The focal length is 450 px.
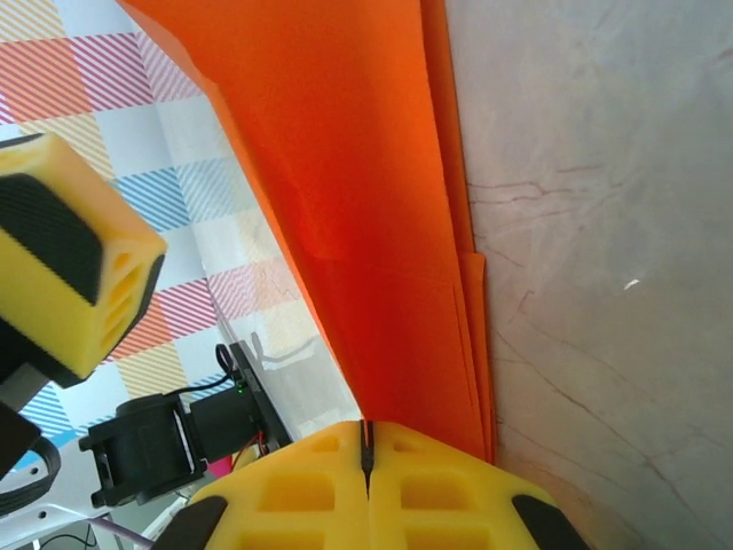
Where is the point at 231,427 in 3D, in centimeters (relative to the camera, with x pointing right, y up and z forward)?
(-12.3, -14.4, 42.8)

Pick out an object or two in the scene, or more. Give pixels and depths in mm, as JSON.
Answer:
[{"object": "folded paper plane", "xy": [367, 206], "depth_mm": 84}]

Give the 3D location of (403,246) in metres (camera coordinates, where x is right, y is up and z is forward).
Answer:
(0.008, 0.005, 0.081)

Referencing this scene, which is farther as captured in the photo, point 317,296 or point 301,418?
point 301,418

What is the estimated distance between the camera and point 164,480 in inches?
15.03

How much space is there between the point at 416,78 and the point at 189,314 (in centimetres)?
70.6

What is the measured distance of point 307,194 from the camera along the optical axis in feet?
0.298

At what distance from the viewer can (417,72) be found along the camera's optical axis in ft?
0.221

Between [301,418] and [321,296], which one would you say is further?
[301,418]

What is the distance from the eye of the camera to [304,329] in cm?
20.2

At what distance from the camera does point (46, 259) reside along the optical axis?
8.1 cm

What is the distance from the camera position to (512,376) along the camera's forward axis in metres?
0.075

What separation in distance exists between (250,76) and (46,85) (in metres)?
0.616

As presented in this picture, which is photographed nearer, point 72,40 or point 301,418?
point 301,418

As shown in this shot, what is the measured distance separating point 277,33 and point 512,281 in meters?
0.061

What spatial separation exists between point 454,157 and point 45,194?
2.50 inches

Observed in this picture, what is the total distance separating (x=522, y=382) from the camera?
73mm

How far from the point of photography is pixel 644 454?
0.056m
